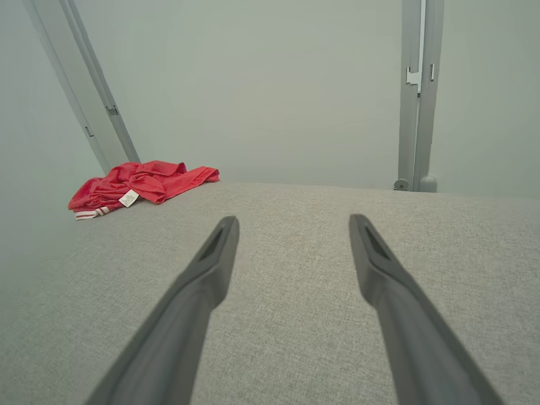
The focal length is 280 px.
which one is more distant the spot at (x=467, y=163) or the spot at (x=238, y=140)
Answer in a sentence.
Ranking the spot at (x=467, y=163) and the spot at (x=238, y=140) by depth, the farther comes out as the spot at (x=238, y=140).
Estimate how far from the lens the spot at (x=346, y=18) is. In centimeters, please. Answer in a sentence.
The distance from the camera to the spot at (x=346, y=18) is 57.8 centimeters.
How far is the spot at (x=260, y=232) from where the picture was taken (centimeters)? Answer in a sentence.
The camera sees the spot at (x=260, y=232) at a depth of 35.4 centimeters.
camera to the spot at (x=256, y=163) distance pls
In centimeters, please. Answer in a sentence.
The range from the camera to the spot at (x=256, y=163) is 87.7 centimeters.
From where this photo was taken, how far away is the spot at (x=82, y=374) (centimeters)? Answer in a sentence.
The spot at (x=82, y=374) appears at a camera distance of 23.9 centimeters.
Camera distance of the spot at (x=287, y=106) (centimeters)? Answer in a sentence.
The distance between the lens and the spot at (x=287, y=106) is 73.7 centimeters.
